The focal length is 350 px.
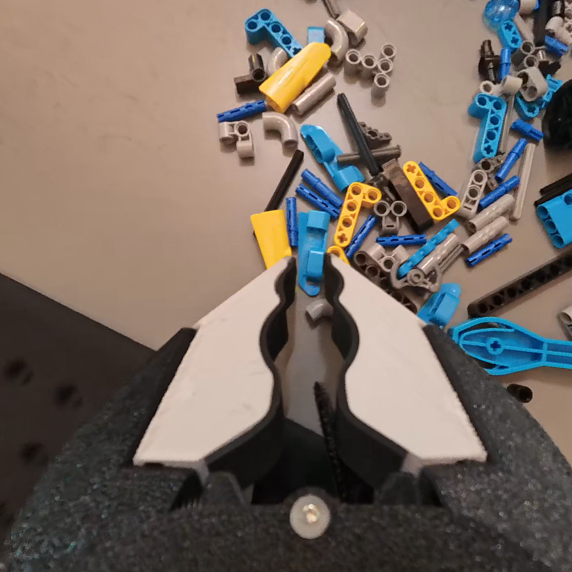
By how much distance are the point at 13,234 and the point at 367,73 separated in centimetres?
18.3

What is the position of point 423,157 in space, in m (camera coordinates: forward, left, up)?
(0.170, -0.070, 0.064)

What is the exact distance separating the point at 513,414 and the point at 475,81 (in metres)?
0.178

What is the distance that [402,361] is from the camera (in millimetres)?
81

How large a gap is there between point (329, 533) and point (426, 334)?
0.056 meters

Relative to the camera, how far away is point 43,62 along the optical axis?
181 millimetres

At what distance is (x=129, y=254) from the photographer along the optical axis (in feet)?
0.551

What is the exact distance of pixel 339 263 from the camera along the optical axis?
0.409 feet

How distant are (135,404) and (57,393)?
8.8cm

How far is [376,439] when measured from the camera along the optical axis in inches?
2.54

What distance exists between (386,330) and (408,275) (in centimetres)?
7.1

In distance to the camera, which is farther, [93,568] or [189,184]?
[189,184]

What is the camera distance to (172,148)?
0.174 m

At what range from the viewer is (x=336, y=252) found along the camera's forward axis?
0.162m

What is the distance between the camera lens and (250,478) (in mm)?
73

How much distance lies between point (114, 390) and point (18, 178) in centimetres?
11.1

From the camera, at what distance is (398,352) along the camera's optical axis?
0.275 feet

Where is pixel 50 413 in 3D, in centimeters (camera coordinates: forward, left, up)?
(14.1, 8.9, -4.9)

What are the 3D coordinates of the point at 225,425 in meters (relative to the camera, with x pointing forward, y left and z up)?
(0.070, 0.012, -0.028)
